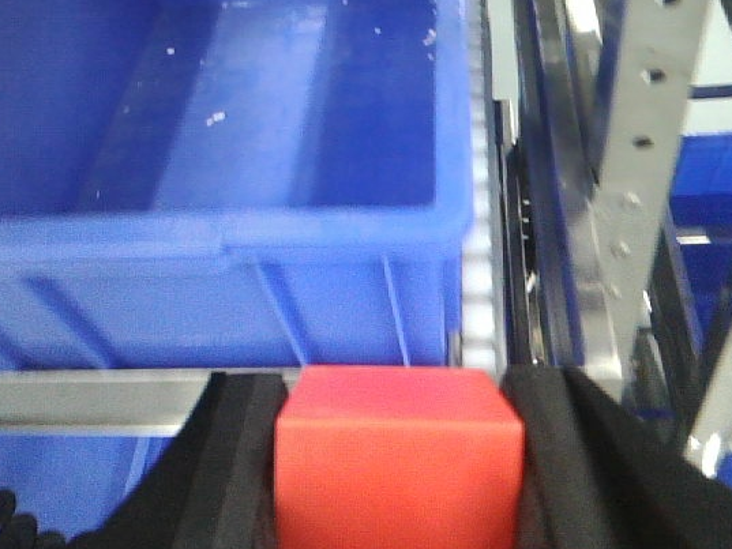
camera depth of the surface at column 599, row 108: 0.460m
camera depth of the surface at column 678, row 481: 0.078m
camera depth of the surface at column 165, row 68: 0.676m
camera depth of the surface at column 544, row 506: 0.080m
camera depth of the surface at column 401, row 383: 0.106m
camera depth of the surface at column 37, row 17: 0.515m
